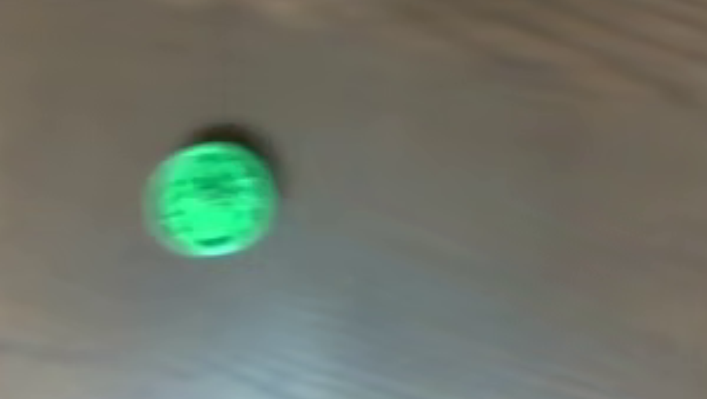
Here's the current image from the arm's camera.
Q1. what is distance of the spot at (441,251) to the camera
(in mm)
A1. About 374 mm from the camera.

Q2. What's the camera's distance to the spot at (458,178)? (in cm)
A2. That's 37 cm.

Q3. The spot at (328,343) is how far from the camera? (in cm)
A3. Roughly 38 cm from the viewpoint.

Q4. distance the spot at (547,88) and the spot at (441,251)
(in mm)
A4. Roughly 94 mm.

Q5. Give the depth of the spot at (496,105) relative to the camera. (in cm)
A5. Depth: 37 cm.

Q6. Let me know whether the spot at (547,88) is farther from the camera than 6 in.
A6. yes

